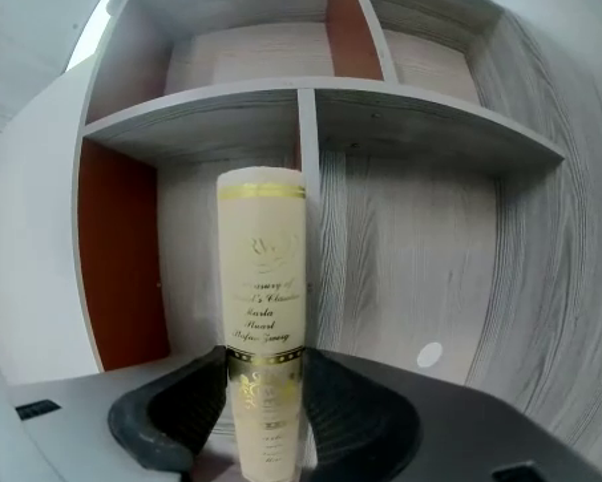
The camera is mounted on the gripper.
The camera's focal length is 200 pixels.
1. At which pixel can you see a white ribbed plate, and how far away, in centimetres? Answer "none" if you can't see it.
none
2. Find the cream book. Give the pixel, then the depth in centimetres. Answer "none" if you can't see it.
262,296, 8 centimeters
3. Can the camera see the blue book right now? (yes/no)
no
